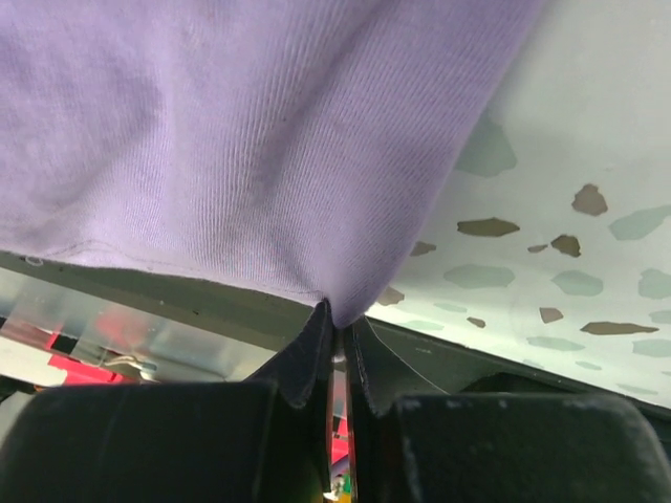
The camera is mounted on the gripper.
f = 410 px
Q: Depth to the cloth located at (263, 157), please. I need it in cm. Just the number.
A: 9.2
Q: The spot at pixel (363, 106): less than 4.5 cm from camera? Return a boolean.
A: false
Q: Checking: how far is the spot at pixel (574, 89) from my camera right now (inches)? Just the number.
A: 2.4
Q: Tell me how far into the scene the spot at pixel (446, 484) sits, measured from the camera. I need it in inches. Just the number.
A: 1.1
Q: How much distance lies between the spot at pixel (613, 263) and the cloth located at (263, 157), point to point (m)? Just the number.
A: 0.086
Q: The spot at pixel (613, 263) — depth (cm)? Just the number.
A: 9.8
